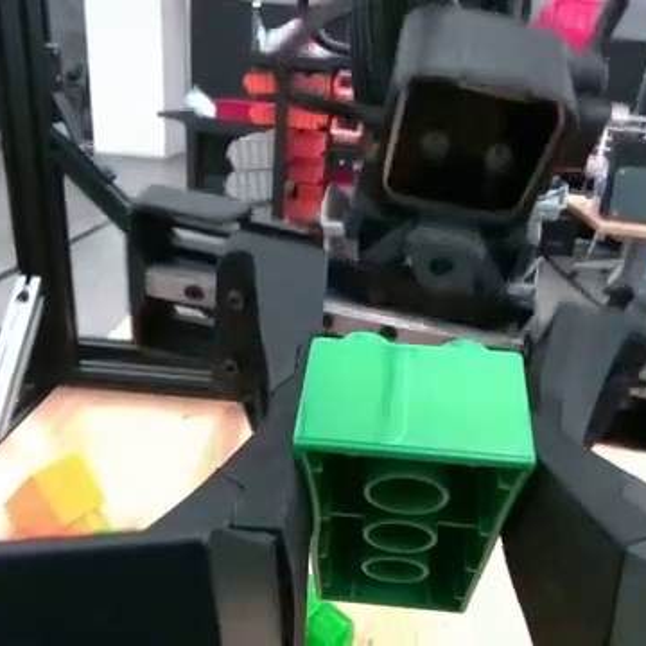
[request] Grasp planning: width of the green brick located at (410,472) in cm?
[reply] ~3.1 cm
[request] How far from the camera would you say the green brick located at (410,472) is in cm?
[reply] ~7.8 cm
